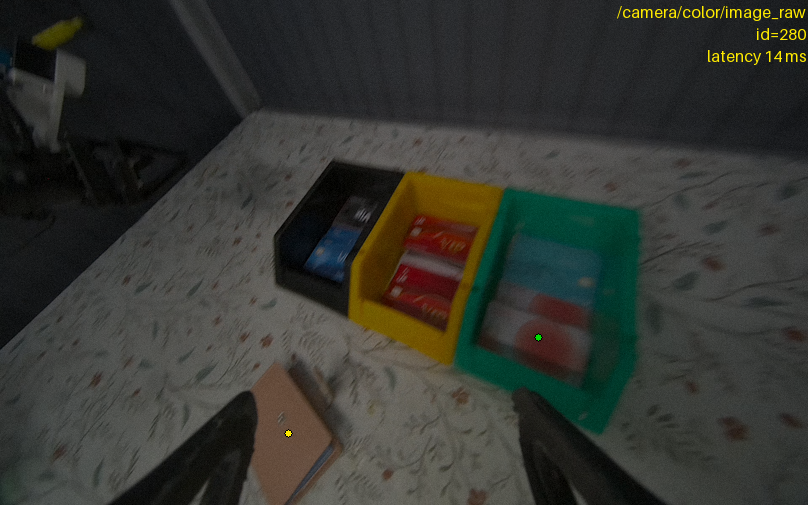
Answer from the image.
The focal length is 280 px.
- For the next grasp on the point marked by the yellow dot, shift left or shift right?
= left
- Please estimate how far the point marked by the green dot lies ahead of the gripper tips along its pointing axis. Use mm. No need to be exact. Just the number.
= 147
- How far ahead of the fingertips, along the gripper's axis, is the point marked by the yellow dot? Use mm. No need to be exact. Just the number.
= 110
